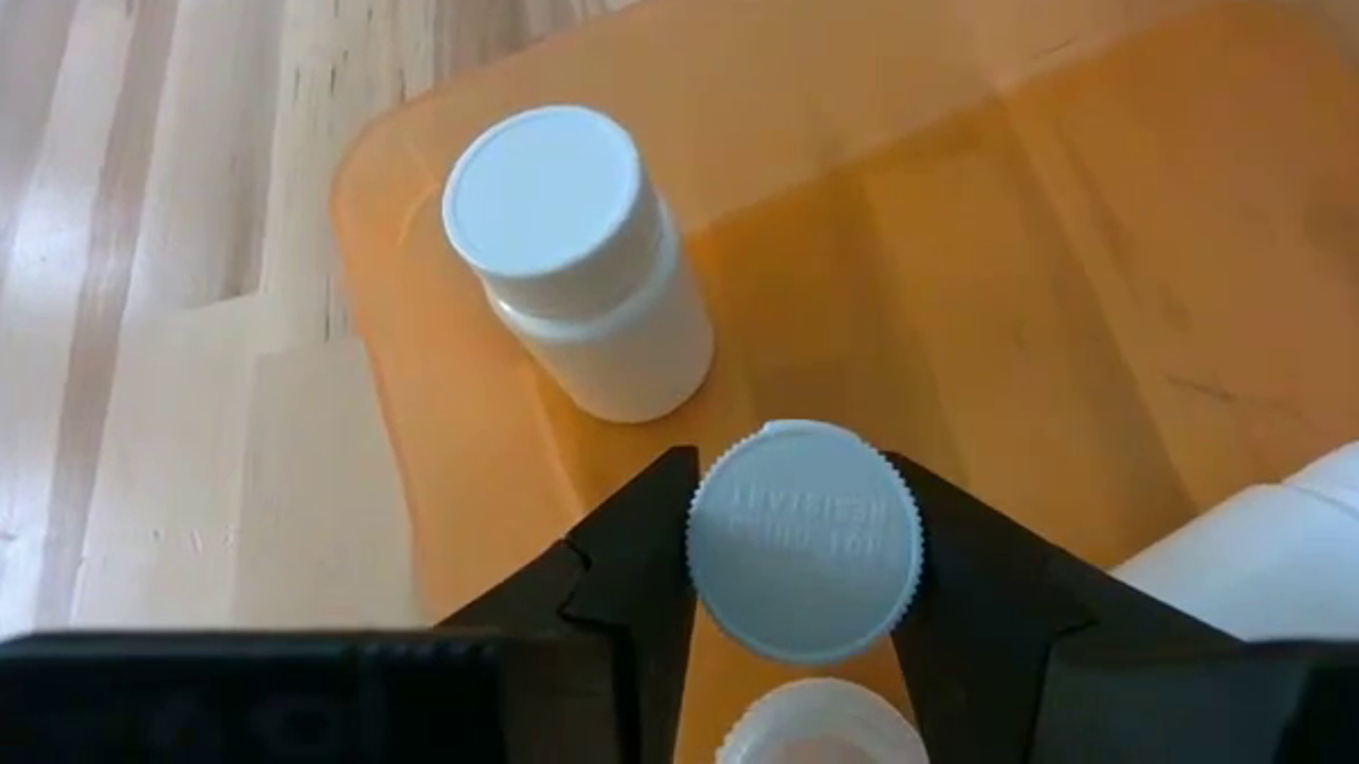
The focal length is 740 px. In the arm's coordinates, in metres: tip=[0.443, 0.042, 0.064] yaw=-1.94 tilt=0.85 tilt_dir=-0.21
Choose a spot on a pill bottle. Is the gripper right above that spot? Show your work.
Pill bottle: at (806, 542)
Where the gripper would land: (795, 490)
Gap right in the picture ≈ 0.003 m
Gap up in the picture ≈ -0.014 m
Picture right, in the arm's axes = (cos(yaw), sin(yaw)) = (cos(-1.94), sin(-1.94)) = (-0.361, -0.933)
Picture up, in the arm's axes = (-sin(yaw), cos(yaw)) = (0.933, -0.361)
Move = gap right · picture right + gap up · picture up = 0.003 · (-0.361, -0.933) + (-0.014) · (0.933, -0.361) = (-0.014, 0.002) m
Goal = tip + move = (0.443, 0.042) + (-0.014, 0.002) = (0.429, 0.044) m
Distance to move = √((-0.014)² + 0.002²) = 0.014 m
Lined up (within 0.02 m)? 0.014 < 0.02, so yes
